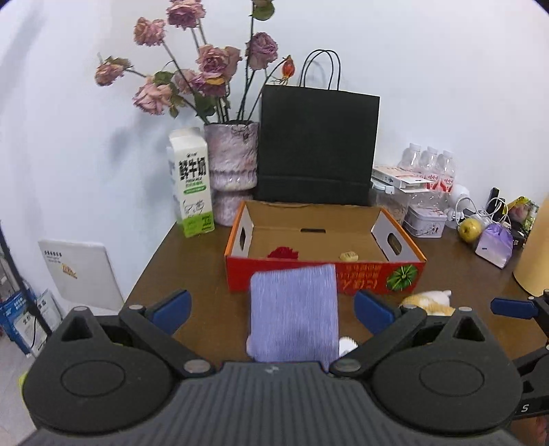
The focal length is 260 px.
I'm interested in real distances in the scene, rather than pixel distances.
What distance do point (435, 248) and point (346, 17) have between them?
0.621 m

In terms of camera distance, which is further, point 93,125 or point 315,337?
point 93,125

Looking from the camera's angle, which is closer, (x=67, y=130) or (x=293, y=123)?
(x=293, y=123)

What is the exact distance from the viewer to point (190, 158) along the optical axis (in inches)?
18.91

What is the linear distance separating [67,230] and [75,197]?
16.0 centimetres

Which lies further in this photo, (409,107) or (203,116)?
(409,107)

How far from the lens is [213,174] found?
53.3 cm

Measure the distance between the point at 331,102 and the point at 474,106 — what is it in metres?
0.507

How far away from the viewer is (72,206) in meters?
0.692

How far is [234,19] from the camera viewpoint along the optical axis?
1.527ft

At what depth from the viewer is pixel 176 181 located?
48.8 cm

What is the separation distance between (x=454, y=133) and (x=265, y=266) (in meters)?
0.679

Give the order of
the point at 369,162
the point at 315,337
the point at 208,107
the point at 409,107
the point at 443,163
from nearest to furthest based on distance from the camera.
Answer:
the point at 315,337 → the point at 208,107 → the point at 369,162 → the point at 409,107 → the point at 443,163

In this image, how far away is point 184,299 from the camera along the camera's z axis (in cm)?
12.6

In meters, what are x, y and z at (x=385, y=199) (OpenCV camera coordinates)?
(0.266, -0.071, 0.564)

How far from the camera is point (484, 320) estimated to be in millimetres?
317

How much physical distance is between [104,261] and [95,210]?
0.650ft

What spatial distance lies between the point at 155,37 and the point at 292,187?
0.432m

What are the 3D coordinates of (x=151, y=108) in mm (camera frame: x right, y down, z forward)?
(-207, -205, 367)

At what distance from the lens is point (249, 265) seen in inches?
14.47

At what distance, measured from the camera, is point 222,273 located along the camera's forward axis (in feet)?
1.456

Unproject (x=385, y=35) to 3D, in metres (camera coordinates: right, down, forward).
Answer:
(0.288, -0.497, 0.470)

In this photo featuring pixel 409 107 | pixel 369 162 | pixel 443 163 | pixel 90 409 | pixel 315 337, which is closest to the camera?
pixel 90 409
